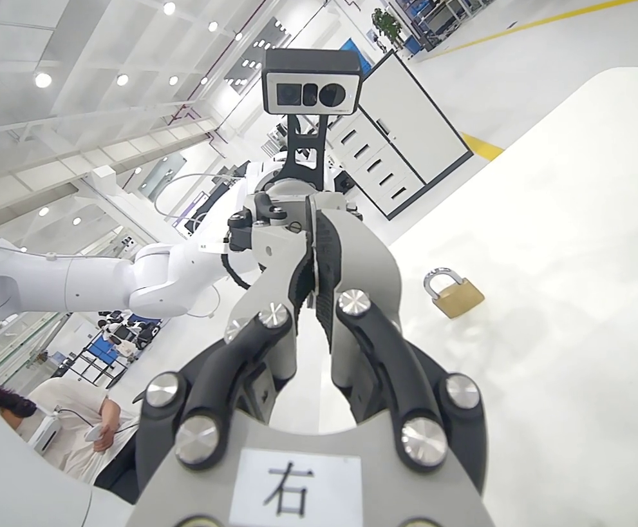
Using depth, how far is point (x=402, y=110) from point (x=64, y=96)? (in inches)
183.8
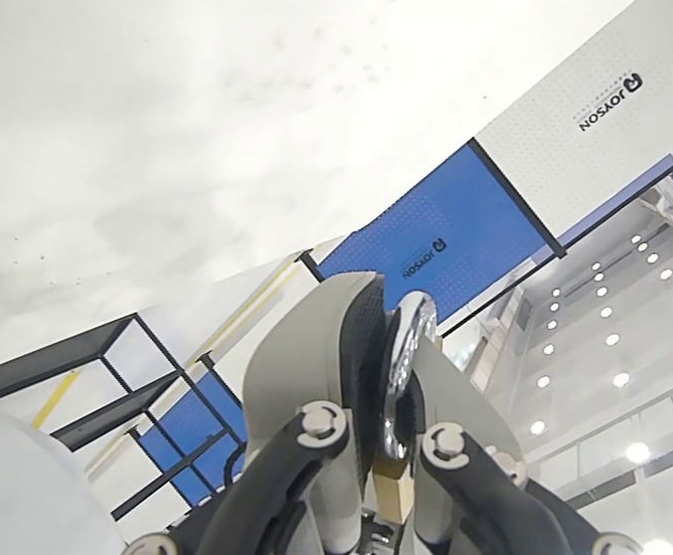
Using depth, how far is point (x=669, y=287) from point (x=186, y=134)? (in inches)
494.7
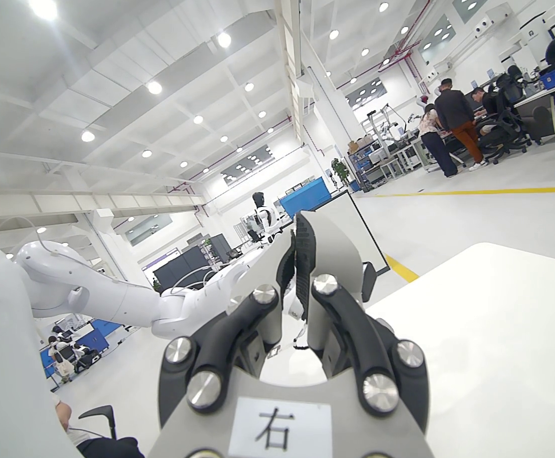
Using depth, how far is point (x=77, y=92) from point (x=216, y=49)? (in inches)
81.8
